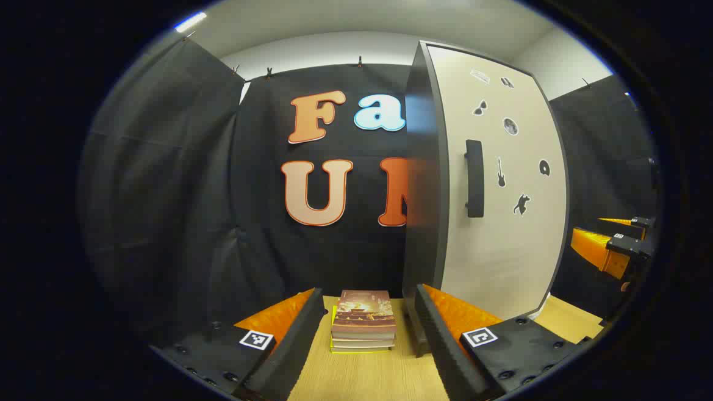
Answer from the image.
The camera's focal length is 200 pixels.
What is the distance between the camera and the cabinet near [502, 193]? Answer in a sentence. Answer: That's 12 inches.
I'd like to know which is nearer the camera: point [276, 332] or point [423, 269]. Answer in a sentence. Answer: Point [276, 332] sits closer.
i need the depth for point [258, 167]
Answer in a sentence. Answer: Its depth is about 33 inches.
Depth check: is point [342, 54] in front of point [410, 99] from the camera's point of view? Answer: no
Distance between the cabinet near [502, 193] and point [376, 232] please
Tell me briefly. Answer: About 21 inches, straight-line.
